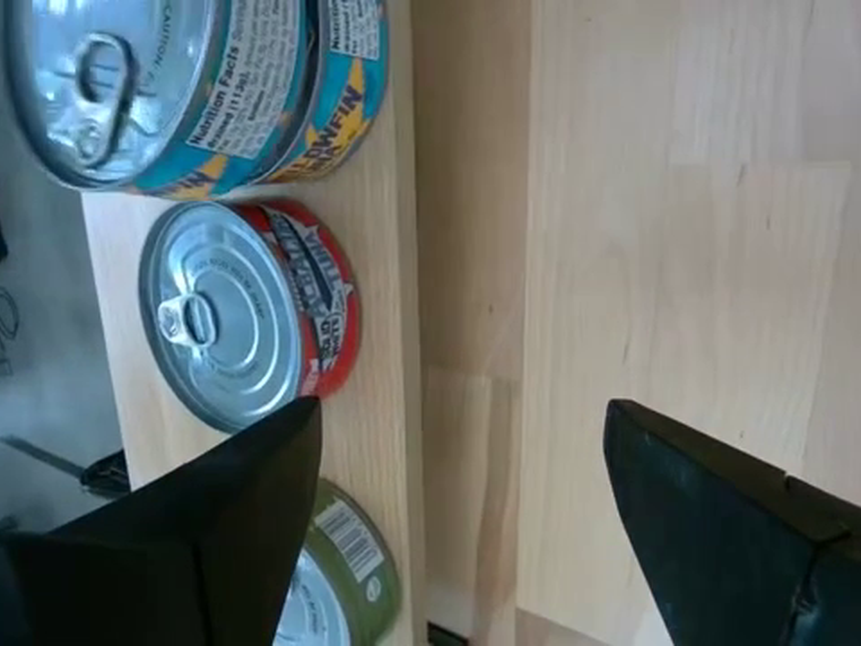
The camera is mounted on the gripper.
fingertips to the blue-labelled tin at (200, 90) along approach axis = 5 centimetres
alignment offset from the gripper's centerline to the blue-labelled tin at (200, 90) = 6 centimetres left; 6 centimetres up
